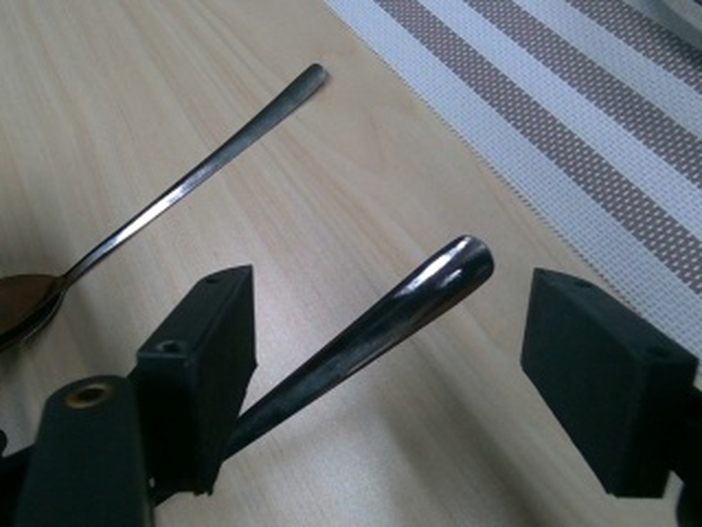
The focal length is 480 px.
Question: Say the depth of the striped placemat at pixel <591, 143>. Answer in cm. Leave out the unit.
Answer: 14.9

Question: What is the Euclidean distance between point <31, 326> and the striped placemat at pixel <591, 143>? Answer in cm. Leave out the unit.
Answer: 20.9

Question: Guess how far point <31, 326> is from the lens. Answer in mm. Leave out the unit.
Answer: 180

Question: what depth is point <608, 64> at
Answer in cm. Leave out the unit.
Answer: 15.5

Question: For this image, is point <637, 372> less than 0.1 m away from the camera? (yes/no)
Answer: yes

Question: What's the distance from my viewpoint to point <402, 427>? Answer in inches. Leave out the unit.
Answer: 5.4

